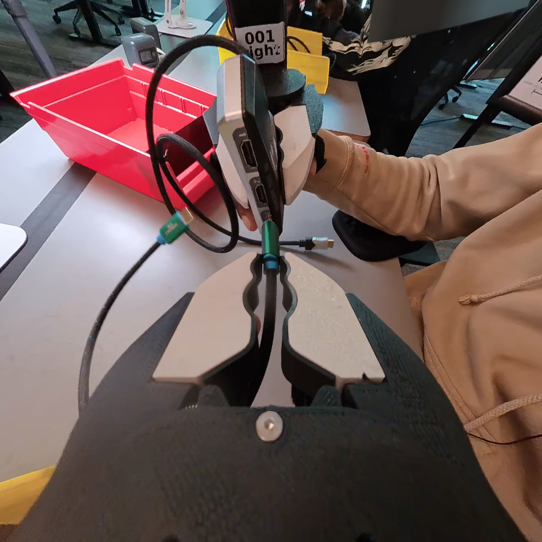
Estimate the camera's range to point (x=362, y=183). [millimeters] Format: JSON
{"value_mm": 328}
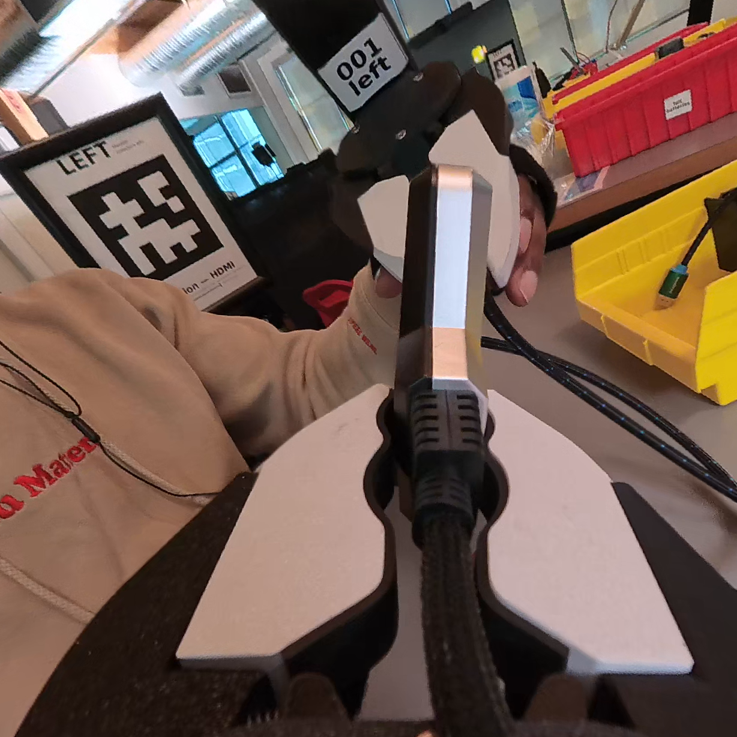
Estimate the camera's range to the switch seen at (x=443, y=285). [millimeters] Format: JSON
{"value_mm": 106}
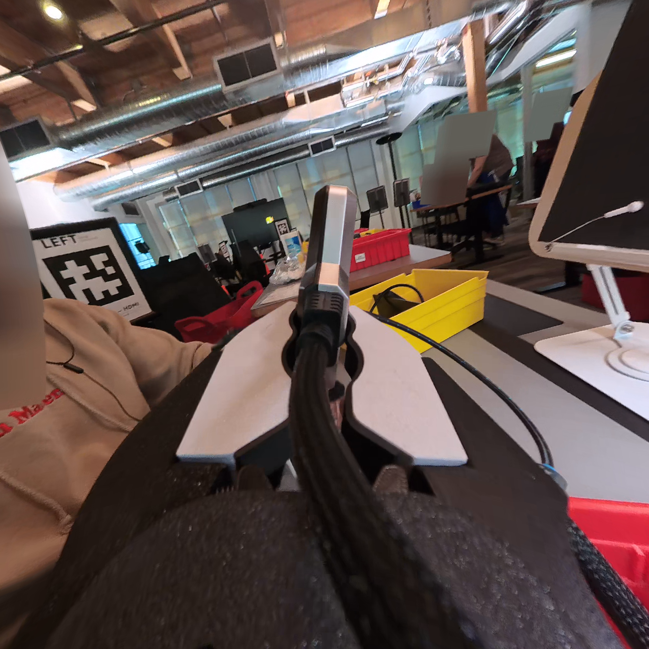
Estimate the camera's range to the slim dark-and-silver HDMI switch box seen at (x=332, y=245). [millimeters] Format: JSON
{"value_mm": 104}
